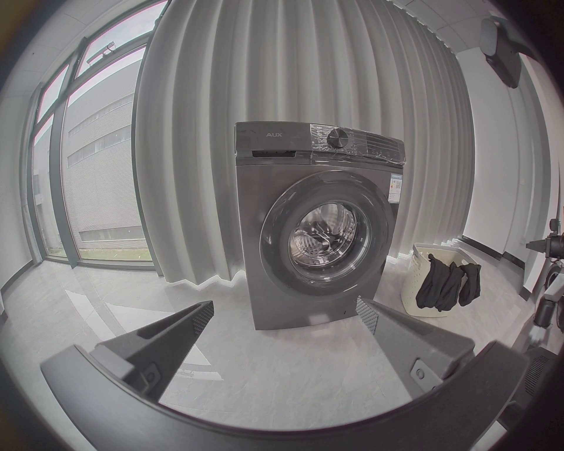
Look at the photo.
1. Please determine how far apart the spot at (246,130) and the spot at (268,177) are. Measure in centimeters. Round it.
15
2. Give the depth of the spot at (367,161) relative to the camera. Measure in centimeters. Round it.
43
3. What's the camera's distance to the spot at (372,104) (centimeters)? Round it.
74
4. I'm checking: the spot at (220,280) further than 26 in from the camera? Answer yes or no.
yes
